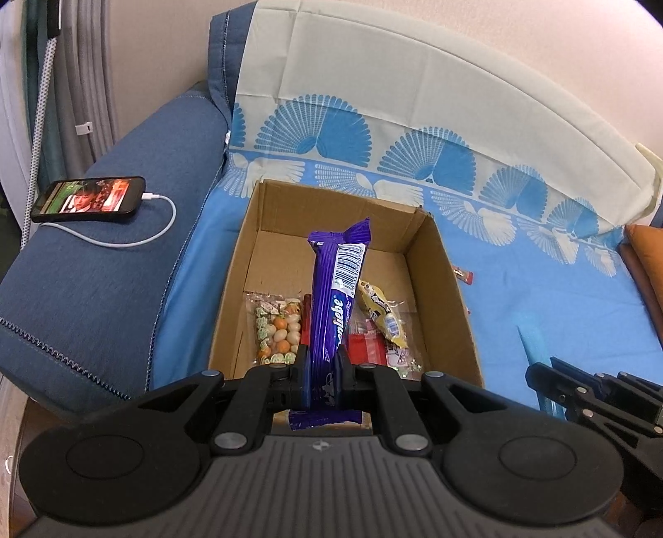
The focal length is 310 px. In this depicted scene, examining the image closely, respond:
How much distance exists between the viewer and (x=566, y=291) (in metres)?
0.62

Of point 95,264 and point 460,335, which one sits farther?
point 460,335

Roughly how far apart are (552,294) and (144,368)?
0.83m

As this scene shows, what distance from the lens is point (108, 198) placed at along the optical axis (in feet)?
0.98

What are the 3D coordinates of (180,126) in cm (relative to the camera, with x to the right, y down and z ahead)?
(-27.0, -28.3, 48.4)

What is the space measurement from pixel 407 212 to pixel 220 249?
317mm

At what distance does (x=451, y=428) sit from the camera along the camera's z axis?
67mm

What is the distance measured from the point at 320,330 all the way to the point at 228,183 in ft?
1.87

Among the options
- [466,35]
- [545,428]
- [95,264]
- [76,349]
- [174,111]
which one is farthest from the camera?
[466,35]

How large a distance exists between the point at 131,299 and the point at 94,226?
0.10 m

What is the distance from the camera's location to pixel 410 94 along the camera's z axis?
601mm

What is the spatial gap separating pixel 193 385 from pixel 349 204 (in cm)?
42.2

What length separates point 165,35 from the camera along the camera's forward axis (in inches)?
23.26

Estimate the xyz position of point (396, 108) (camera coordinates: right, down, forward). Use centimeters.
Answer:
(16.7, -38.9, 62.3)

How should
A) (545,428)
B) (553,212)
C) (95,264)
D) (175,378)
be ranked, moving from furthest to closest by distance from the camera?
(553,212), (175,378), (95,264), (545,428)

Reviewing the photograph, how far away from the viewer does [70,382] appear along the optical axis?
195 mm

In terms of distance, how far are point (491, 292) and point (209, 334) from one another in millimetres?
531

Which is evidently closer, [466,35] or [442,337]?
[442,337]

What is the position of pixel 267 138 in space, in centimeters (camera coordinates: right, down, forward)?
(-12.9, -31.9, 65.5)

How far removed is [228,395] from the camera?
0.09 metres

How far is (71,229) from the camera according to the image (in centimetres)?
26.5

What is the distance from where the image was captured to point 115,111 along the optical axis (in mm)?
741

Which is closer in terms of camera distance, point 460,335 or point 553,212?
point 460,335
